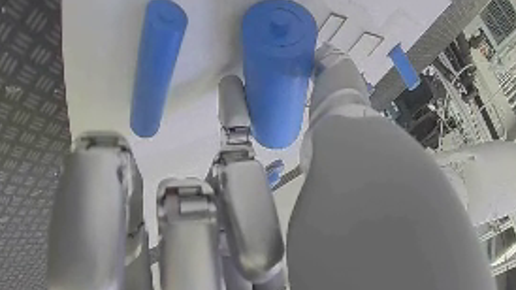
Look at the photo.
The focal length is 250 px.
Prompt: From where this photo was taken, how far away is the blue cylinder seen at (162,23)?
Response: 7.0 centimetres

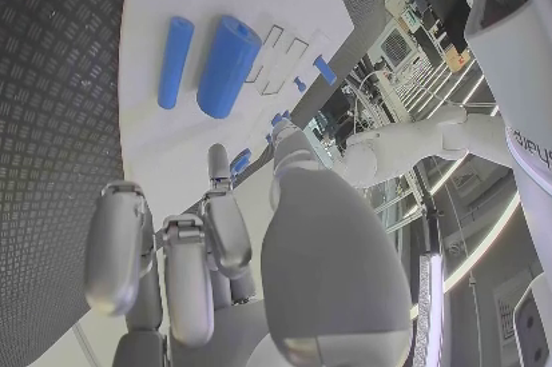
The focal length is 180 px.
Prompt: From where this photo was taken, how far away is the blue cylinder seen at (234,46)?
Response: 10.3 centimetres

